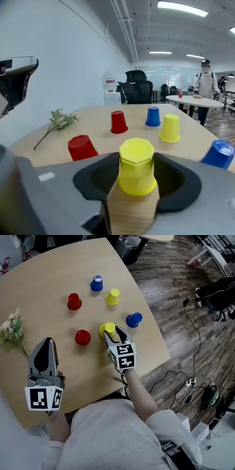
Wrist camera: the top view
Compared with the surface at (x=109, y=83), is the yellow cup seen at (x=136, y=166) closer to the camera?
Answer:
Yes
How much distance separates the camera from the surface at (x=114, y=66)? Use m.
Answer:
It's 2.219 metres away.
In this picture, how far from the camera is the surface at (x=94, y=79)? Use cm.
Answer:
Close to 135.9 centimetres.
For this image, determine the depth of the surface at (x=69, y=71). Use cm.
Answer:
Somewhere near 84.6 centimetres.
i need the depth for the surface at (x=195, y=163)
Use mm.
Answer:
Somewhere near 49 millimetres.
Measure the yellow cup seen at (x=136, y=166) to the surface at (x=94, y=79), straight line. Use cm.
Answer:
Roughly 153.4 centimetres.
